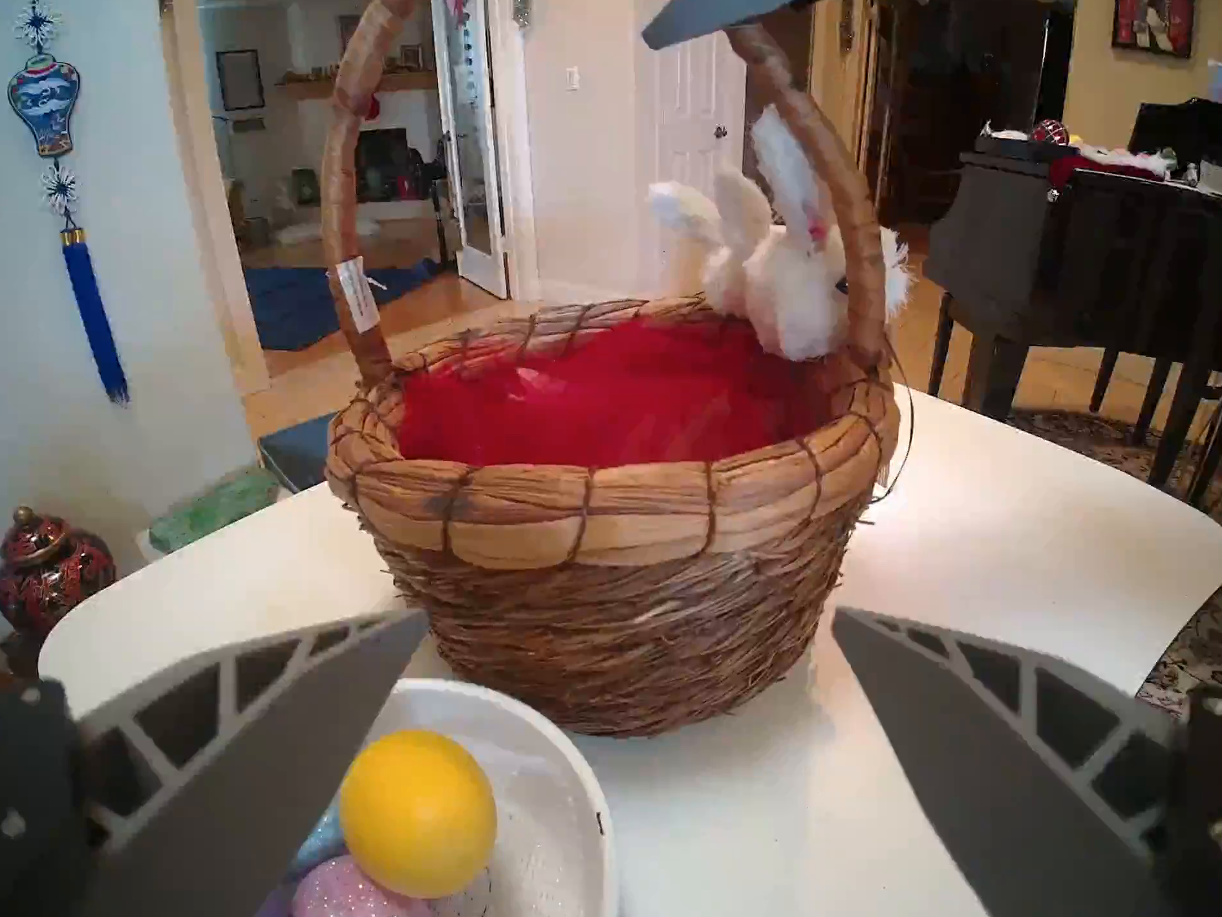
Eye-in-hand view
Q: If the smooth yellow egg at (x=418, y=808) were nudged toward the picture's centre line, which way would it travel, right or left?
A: right
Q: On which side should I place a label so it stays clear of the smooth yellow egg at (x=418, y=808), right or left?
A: right
